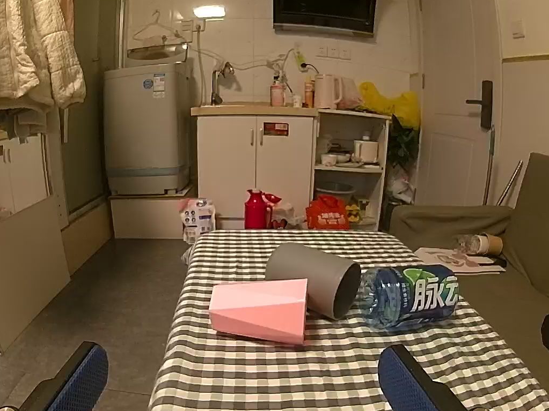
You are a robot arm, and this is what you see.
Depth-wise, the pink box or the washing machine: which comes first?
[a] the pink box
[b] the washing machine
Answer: [a]
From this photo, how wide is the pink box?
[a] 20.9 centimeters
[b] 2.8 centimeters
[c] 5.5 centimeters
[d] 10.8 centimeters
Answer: [c]
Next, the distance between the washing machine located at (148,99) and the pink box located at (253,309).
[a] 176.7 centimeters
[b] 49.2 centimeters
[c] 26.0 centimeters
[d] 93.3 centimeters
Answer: [a]
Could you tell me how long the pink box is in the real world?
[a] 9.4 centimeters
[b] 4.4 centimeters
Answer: [a]
